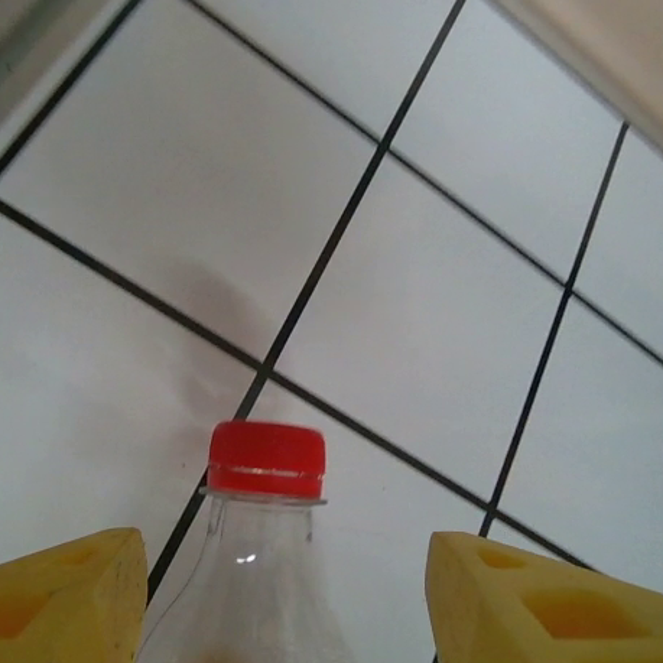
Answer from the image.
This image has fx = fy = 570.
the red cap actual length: 2.9 cm
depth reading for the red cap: 13.8 cm
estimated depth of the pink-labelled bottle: 16.9 cm
